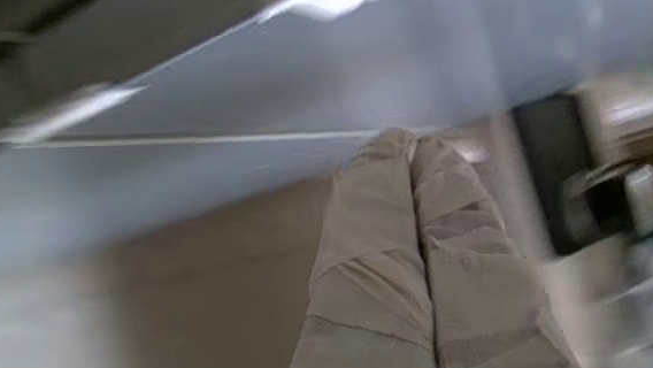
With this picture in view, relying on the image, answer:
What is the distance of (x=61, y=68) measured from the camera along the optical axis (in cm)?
43.1

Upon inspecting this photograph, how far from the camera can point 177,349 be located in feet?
4.810

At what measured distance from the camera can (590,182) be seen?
1.065m

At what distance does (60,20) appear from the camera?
1.379 ft
